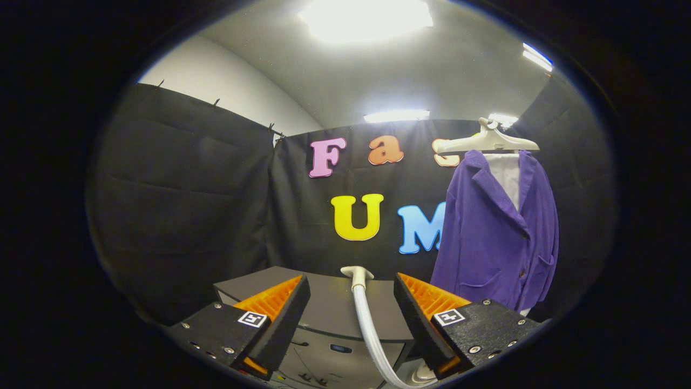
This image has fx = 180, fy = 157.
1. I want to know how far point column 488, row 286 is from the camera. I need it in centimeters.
The depth is 27.9cm.
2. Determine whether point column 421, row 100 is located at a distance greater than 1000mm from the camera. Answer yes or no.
yes
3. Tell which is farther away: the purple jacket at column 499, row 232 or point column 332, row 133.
Point column 332, row 133 is the more distant one.
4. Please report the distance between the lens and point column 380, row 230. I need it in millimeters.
Depth: 975mm.
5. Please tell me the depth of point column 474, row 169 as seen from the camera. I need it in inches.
Point column 474, row 169 sits about 14.2in away.
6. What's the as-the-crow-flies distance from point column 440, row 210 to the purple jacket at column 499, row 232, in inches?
It comes to 24.4in.
